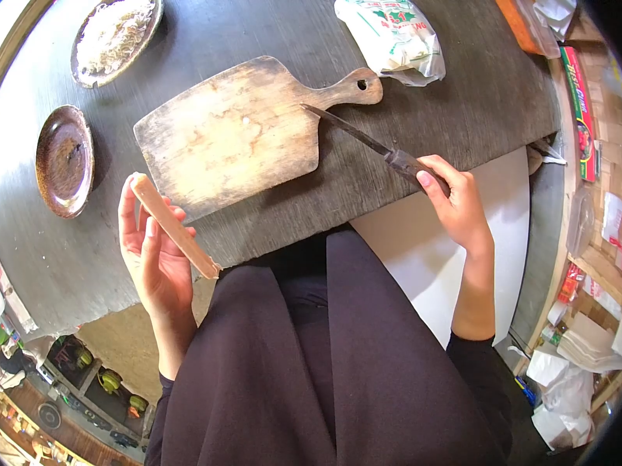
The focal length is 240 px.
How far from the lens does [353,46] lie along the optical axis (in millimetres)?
239

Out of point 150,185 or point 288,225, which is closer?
point 150,185

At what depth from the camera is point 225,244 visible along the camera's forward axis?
0.327 m

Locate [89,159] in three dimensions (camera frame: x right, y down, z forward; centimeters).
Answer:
(-32.6, -11.1, 22.9)

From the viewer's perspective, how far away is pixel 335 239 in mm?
324

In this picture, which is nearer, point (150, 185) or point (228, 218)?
point (150, 185)

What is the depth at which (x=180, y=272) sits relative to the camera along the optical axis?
21.7 cm

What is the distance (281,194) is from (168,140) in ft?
0.547

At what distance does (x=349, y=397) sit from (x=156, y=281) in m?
0.181

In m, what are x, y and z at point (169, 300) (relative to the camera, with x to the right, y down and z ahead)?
(-0.131, 0.064, 0.190)

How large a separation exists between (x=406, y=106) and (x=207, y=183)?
28.2 centimetres

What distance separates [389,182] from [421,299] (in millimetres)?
341

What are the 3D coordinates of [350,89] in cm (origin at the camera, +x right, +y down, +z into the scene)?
(5.1, -17.2, 25.0)

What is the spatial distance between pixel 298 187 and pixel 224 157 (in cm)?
10.2

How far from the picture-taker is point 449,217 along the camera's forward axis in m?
0.238

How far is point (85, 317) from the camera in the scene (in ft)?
1.224

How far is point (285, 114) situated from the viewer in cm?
25.7

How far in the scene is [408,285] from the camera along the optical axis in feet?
1.681

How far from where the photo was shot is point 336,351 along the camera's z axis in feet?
0.595

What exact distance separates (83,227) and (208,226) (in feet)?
0.845
